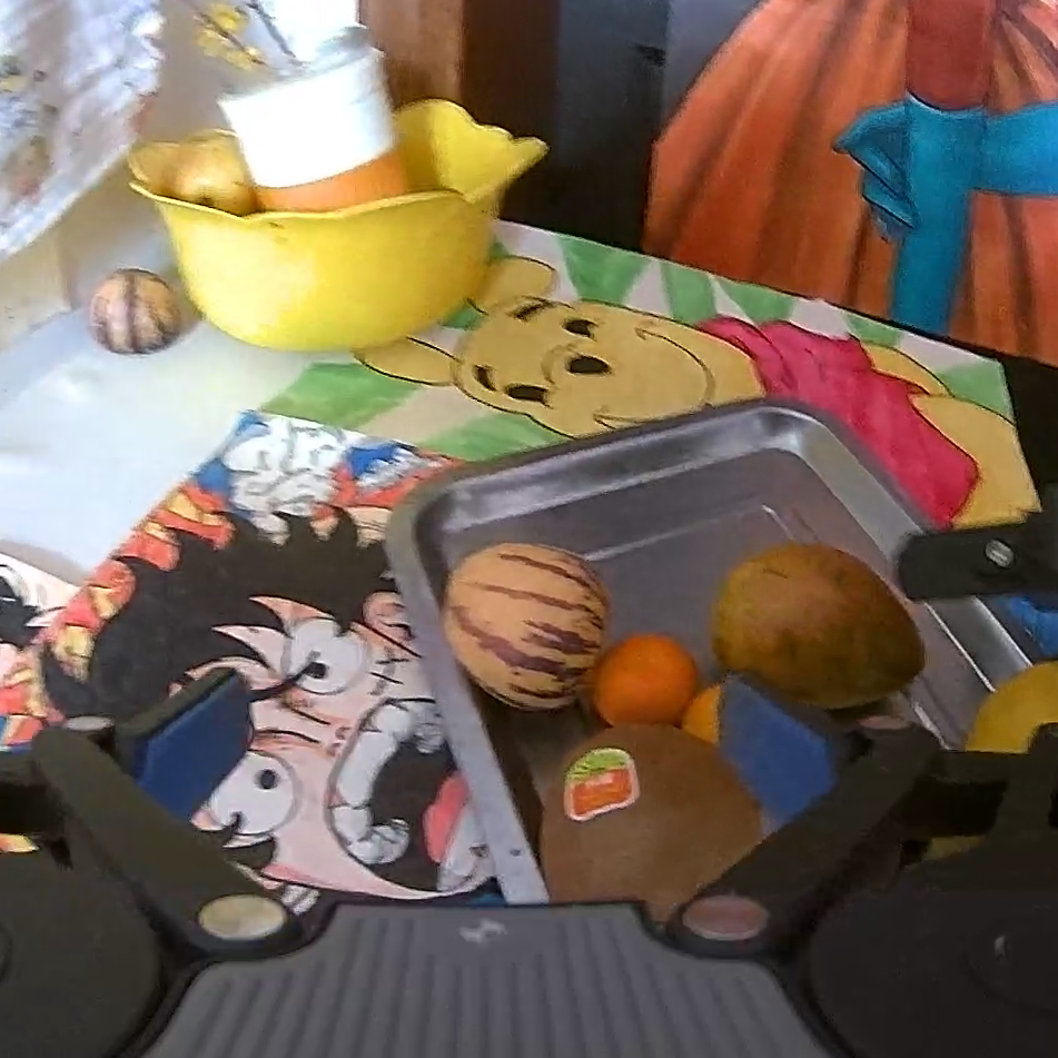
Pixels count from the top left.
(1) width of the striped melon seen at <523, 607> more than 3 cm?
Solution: yes
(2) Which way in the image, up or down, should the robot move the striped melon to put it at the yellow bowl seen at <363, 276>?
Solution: up
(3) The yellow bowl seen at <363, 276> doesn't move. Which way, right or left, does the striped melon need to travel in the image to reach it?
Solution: left
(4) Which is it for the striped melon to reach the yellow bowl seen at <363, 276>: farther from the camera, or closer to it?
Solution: farther
